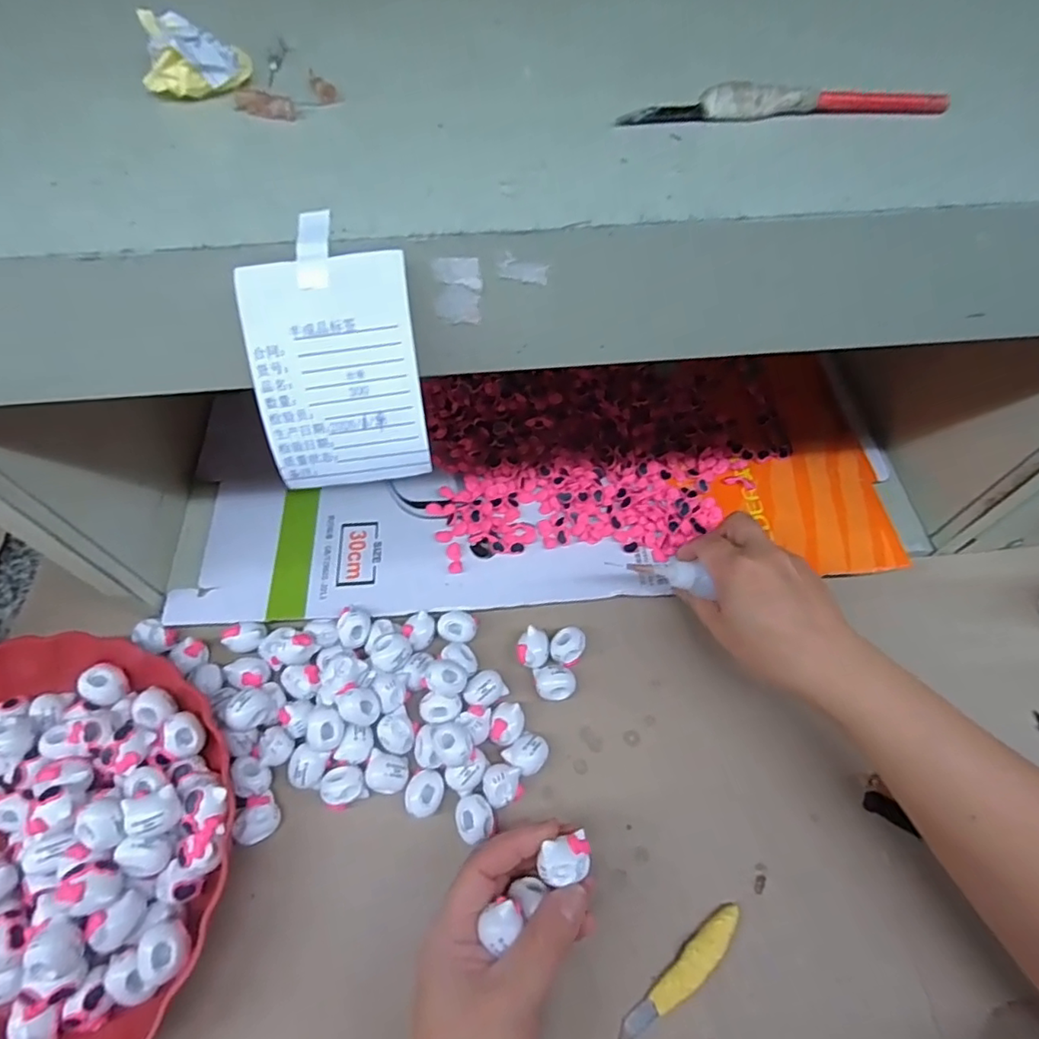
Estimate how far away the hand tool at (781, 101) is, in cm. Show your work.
Opposite edges: (625, 114), (950, 103)
Actual size across the line of sight: about 12.0 cm
Size in pixels = sqrt((950 - 625)^2 + (114 - 103)^2) = 325 px
Focal length: about 590 px
Depth = focal length * actual size / size in pixels = 590 * 12.0 / 325 = 21.8 cm
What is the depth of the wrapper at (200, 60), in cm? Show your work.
Opposite edges: (143, 77), (251, 76)
Actual size across the line of sight: about 4.0 cm
Size in pixels = sqrt((251 - 143)^2 + (77 - 76)^2) = 108 px
Depth = focal length * actual size / size in pixels = 590 * 4.0 / 108 = 21.9 cm
